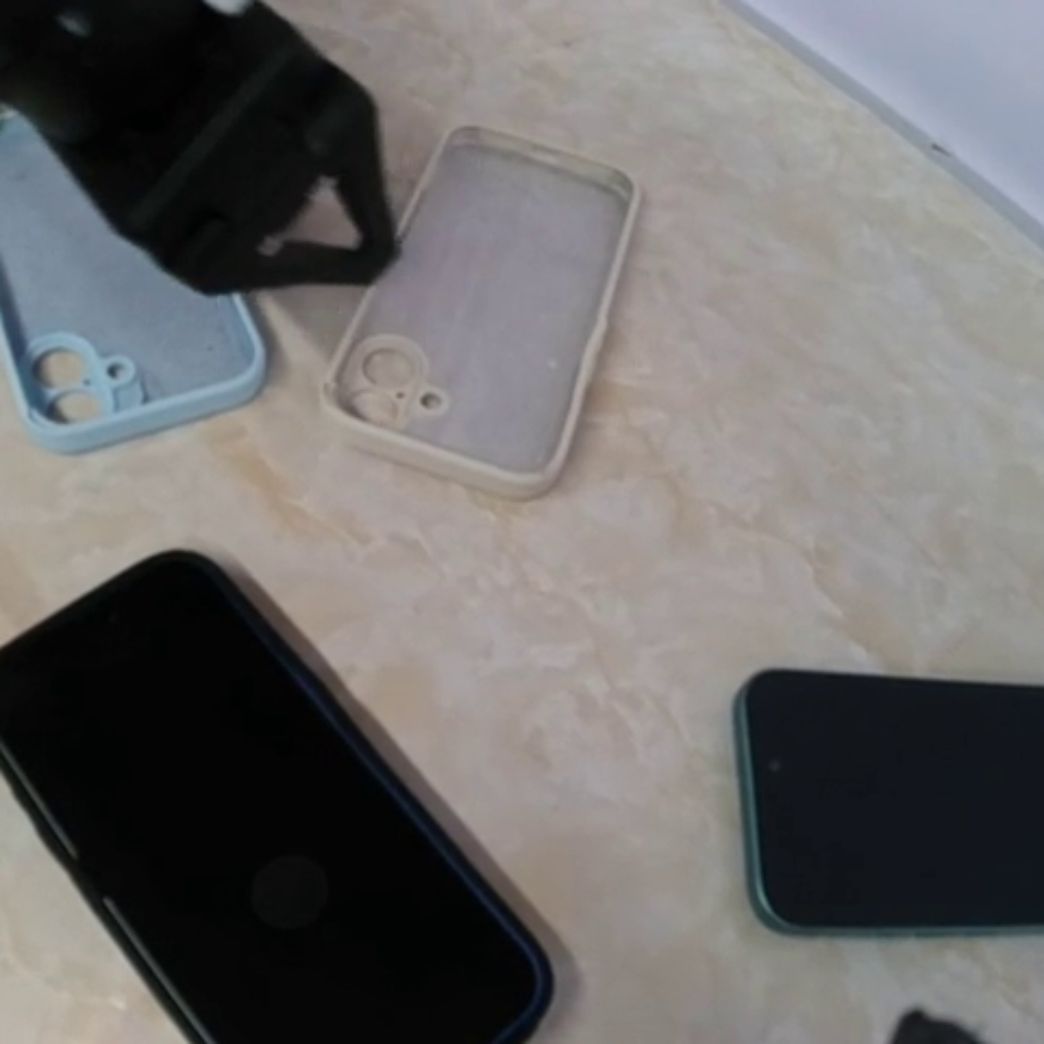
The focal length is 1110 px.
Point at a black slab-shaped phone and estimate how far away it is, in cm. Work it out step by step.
Pixel: (275, 881)
Endpoints: (129, 954), (373, 751)
Size in the image = sqrt((373 - 129)^2 + (954 - 751)^2) = 317 px
Physical size ≈ 7.5 cm
Distance = focal length * physical size / size in the image = 1110 * 7.5 / 317 = 26.3 cm
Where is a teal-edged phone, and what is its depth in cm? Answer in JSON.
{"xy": [912, 805], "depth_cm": 27.0}
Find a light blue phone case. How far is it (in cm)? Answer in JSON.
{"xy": [159, 357], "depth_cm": 33.6}
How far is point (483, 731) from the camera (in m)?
0.28
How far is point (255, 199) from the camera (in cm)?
27.1
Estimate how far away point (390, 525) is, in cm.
31.4
